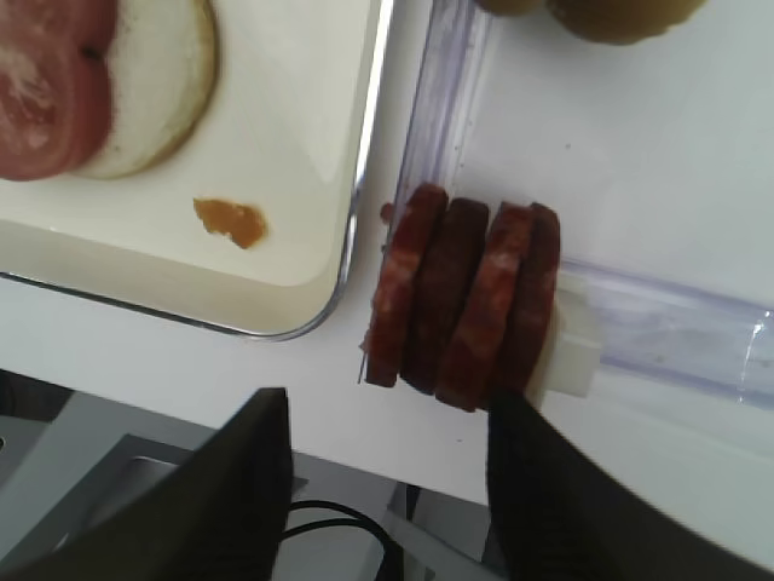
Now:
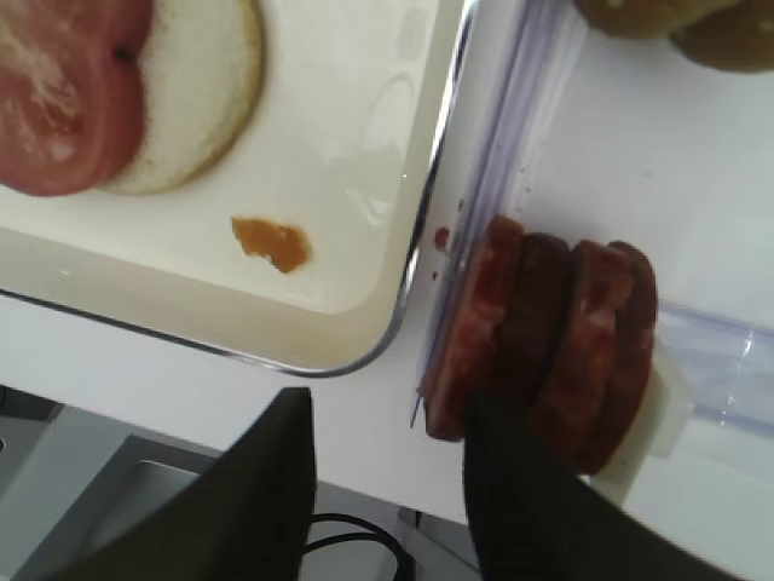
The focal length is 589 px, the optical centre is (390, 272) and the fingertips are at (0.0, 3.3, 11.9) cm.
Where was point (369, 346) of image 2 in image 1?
[318, 311]
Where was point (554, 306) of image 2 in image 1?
[465, 254]
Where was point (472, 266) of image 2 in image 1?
[395, 225]
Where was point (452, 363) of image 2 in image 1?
[376, 308]
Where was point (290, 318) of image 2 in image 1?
[250, 291]
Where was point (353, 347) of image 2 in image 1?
[305, 314]
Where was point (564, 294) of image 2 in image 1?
[476, 245]
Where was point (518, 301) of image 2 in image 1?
[435, 252]
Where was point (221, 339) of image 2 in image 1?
[190, 311]
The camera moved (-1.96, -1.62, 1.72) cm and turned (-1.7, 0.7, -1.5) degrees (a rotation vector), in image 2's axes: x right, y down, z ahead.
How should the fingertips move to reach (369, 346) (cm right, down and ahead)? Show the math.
Same point in image 1: (318, 311)
Lens distortion: small
Without the rotation = (318, 311) rotated by (1.7, -0.7, 1.5) degrees = (310, 292)
Disparity in x = 310 - 369 = -59 px
Pixels from centre = 310 - 390 = -80 px
Depth = (focal length × move right - pixels from centre × move ahead) / disparity = (589 × (-1.96) - (-80) × 1.72) / (-59) = (-1154.44 - (-137.6)) / (-59) = -1016.84 / (-59) = 17.2 cm
Right of the camera = (x - centre x) × depth / focal length = (369 - 390) × 17.2 / 589 = -0.6 cm
Down from the camera = (y - centre y) × depth / focal length = (346 - 272) × 17.2 / 589 = 2.2 cm
Offset = (right, down, depth) - fingertips = (-0.6, 2.2, 17.2) - (0.0, 3.3, 11.9) = (-0.6, -1.1, 5.3) cm
Between the fingers? no
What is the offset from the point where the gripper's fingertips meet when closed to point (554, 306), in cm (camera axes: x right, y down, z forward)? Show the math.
Same point in image 1: (465, 254)
Lens distortion: small
Without the rotation = (465, 254) rotated by (1.7, -0.7, 1.5) degrees = (458, 238)
Disparity in x = 458 - 554 = -96 px
Pixels from centre = 458 - 390 = 68 px
Depth = (focal length × move right - pixels from centre × move ahead) / disparity = (589 × (-1.96) - 68 × 1.72) / (-96) = (-1154.44 - 116.96) / (-96) = -1271.4 / (-96) = 13.2 cm
Right of the camera = (x - centre x) × depth / focal length = (554 - 390) × 13.2 / 589 = 3.7 cm
Down from the camera = (y - centre y) × depth / focal length = (306 - 272) × 13.2 / 589 = 0.8 cm
Offset = (right, down, depth) - fingertips = (3.7, 0.8, 13.2) - (0.0, 3.3, 11.9) = (3.7, -2.5, 1.3) cm
Between the fingers? no
